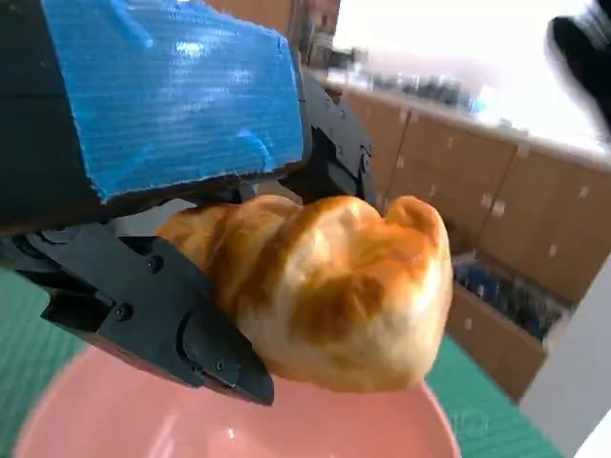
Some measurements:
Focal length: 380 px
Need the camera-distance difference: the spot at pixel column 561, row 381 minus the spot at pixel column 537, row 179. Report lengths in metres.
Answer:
Around -0.62 metres
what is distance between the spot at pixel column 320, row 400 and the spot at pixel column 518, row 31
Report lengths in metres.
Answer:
Around 2.07 metres
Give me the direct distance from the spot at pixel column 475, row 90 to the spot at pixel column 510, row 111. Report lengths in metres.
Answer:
Around 0.23 metres
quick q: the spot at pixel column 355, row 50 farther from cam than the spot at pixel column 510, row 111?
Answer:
Yep
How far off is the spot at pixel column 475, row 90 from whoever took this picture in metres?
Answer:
Around 1.94 metres
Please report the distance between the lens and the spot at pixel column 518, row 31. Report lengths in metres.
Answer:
Around 1.74 metres
